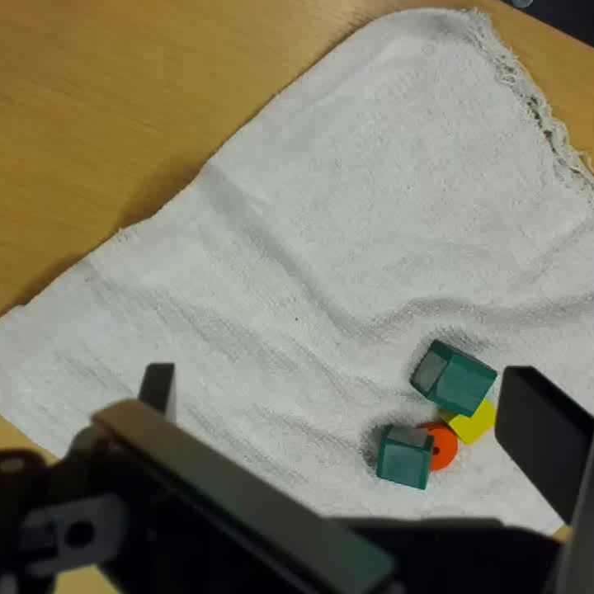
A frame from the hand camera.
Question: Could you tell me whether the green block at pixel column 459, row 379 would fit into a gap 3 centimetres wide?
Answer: No

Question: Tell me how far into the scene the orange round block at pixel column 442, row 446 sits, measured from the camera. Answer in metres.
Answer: 0.440 metres

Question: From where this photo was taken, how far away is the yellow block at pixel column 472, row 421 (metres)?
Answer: 0.439 metres

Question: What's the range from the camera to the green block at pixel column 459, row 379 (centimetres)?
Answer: 40.5 centimetres

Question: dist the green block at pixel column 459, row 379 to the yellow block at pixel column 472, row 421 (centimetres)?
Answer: 5.3 centimetres

